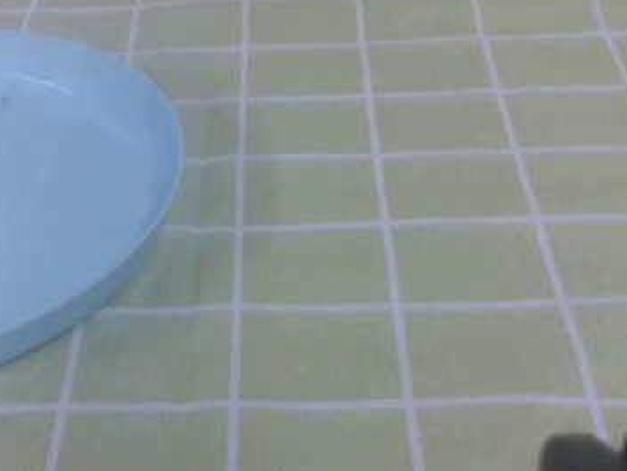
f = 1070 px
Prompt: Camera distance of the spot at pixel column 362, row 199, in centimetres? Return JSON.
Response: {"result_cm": 40.5}

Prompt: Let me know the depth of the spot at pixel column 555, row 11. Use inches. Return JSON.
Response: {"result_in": 20.8}

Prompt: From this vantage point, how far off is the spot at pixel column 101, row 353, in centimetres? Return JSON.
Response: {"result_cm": 33.5}

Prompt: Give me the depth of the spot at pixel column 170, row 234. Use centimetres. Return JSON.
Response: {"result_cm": 38.6}

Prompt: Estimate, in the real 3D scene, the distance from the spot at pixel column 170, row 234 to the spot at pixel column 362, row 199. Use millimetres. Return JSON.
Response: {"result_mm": 73}

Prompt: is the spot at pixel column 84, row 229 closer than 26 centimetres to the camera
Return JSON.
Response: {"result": false}

